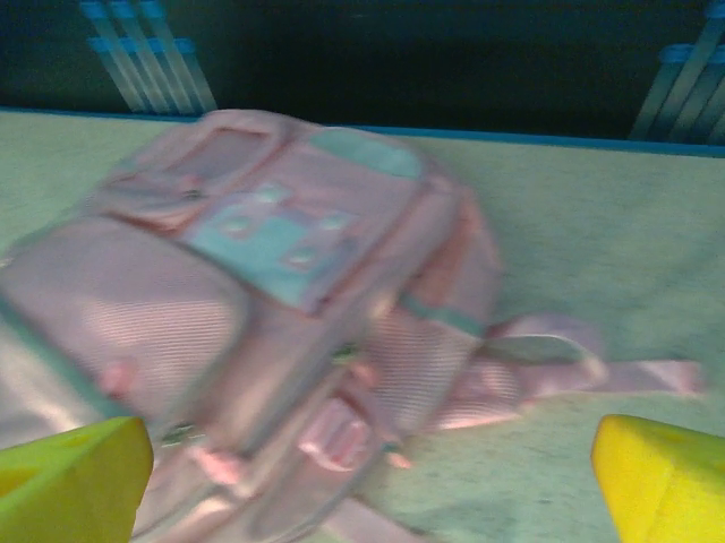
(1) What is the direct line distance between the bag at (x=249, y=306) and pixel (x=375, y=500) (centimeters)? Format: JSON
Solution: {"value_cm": 16.2}
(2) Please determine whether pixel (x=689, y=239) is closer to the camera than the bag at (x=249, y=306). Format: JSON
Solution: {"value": false}
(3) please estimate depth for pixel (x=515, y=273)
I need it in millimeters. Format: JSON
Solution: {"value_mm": 390}
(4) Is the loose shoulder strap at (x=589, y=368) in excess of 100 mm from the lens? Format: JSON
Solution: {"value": true}
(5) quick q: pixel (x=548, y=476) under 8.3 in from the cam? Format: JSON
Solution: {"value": false}
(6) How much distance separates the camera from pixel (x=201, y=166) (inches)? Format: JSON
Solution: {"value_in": 15.8}
